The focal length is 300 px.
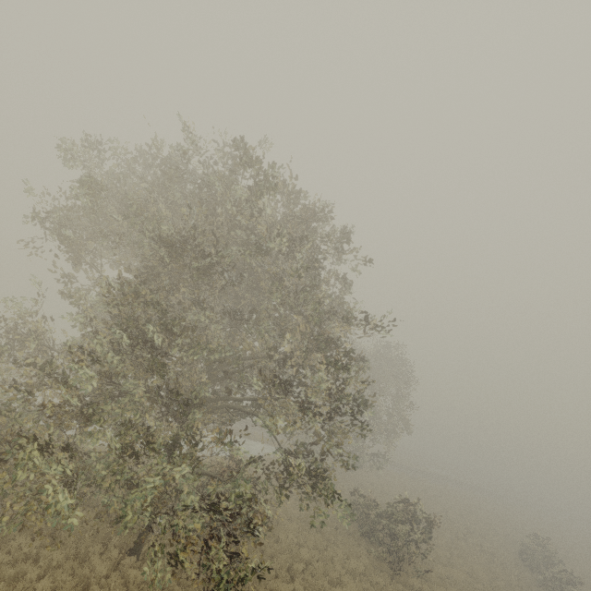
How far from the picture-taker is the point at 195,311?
11430 mm

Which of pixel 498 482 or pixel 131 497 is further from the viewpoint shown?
pixel 498 482

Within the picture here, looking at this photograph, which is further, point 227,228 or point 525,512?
point 525,512

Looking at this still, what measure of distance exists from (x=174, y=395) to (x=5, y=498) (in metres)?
5.30

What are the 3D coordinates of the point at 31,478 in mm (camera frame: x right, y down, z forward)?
(-6203, 4313, 6953)

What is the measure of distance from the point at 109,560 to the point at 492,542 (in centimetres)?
3195

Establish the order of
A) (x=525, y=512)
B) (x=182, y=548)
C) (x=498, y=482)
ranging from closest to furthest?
(x=182, y=548)
(x=525, y=512)
(x=498, y=482)

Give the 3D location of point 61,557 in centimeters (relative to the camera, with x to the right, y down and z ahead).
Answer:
(-720, 805, 909)

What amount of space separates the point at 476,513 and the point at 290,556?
3173cm

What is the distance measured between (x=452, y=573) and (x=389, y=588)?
717 centimetres

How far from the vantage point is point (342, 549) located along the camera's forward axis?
1579 cm

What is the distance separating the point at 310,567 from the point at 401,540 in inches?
214

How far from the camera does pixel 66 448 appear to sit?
7207 millimetres

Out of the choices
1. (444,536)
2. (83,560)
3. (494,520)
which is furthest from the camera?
(494,520)

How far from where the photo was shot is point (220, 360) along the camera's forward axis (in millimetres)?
11078

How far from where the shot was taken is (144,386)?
374 inches

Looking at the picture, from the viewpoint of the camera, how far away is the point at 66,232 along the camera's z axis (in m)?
10.3

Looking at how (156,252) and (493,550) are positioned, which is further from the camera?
(493,550)

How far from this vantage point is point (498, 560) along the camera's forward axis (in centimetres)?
2230
